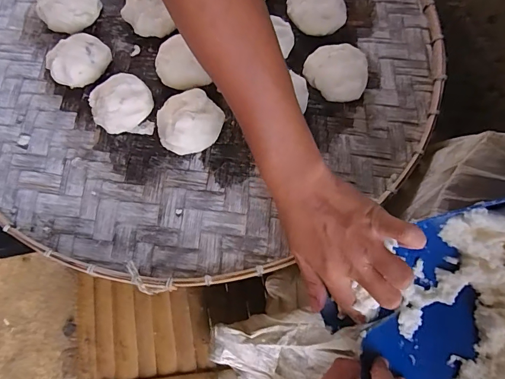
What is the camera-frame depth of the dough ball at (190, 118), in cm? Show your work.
Opposite edges: (156, 119), (225, 119)
Physical span parallel to the image plane ≈ 8.8 cm
Span in pixels = 225 − 156 = 69 px
Focal length ≈ 380 px
Distance from the camera = focal length × physical span ÷ span in pixels = 380 × 8.8 ÷ 69 = 48.5 cm
